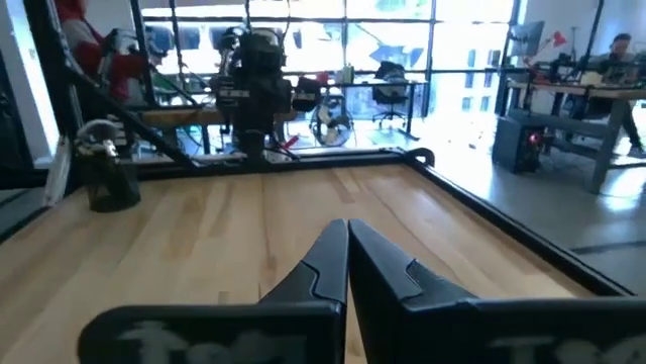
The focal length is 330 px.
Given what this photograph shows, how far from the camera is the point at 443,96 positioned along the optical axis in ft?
15.571

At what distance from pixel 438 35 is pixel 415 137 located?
146.9cm

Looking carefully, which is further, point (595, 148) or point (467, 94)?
point (467, 94)

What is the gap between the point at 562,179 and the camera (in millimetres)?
3067

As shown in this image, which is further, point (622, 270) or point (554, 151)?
point (554, 151)

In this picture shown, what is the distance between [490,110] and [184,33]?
419.6 cm

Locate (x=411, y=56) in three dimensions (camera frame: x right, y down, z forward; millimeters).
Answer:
(1275, -1738, 4628)

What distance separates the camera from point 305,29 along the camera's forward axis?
4.434 meters

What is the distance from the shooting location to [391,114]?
4711 mm

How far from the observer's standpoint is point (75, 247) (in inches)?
18.05

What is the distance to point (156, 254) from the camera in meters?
0.444

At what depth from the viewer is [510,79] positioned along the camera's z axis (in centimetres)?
392.5

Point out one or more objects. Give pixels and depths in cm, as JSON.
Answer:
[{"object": "holder", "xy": [113, 187], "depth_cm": 56.5}]

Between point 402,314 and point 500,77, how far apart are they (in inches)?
187.58

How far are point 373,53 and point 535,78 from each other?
2022 mm

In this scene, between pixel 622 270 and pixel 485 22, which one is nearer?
pixel 622 270

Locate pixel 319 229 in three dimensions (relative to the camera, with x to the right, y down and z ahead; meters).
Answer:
(-0.002, 0.076, 0.509)

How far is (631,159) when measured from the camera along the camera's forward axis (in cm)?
294.8
